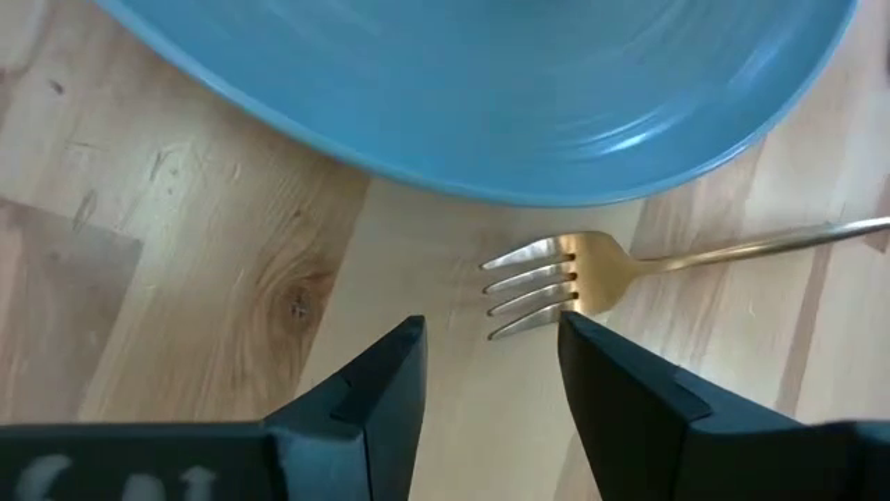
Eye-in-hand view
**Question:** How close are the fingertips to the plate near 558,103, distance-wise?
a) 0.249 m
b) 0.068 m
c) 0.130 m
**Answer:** b

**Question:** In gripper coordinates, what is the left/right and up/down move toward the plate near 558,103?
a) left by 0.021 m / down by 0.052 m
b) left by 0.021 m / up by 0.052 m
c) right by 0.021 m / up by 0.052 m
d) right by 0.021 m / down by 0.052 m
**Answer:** c

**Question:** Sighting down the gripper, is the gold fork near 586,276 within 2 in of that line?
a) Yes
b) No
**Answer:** a

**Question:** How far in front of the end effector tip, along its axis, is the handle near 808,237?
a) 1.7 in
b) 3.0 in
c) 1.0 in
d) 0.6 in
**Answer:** b

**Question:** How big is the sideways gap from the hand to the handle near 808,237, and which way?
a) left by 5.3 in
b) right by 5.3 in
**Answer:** b

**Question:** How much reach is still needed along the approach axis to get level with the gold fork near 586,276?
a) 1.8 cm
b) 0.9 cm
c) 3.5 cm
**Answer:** c

